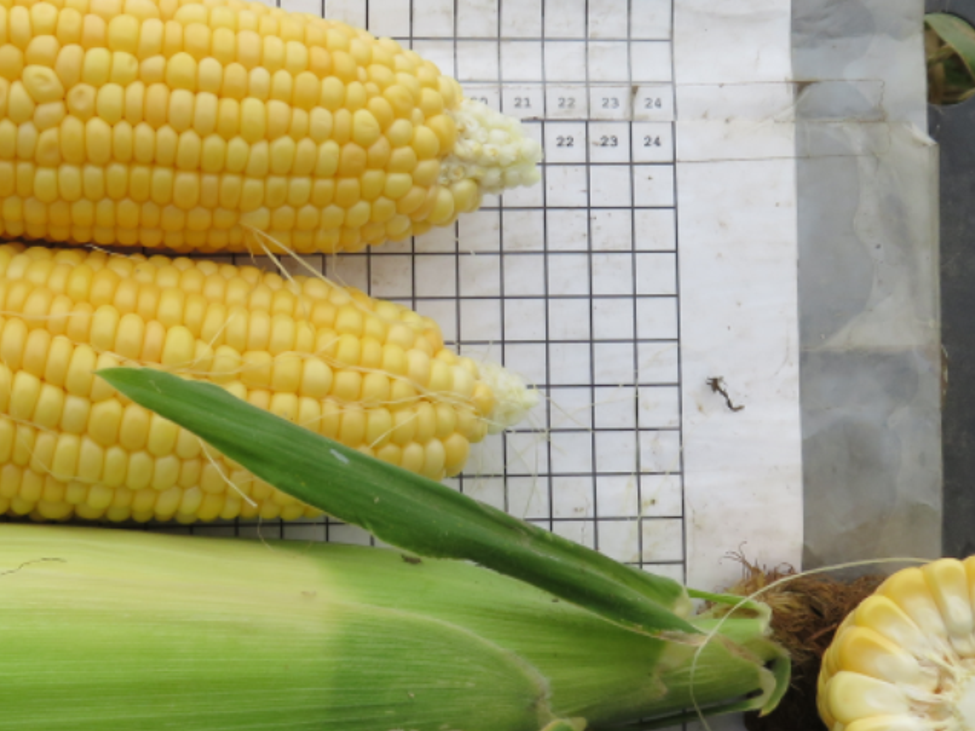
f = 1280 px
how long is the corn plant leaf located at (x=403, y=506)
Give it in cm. Around 12.2 cm
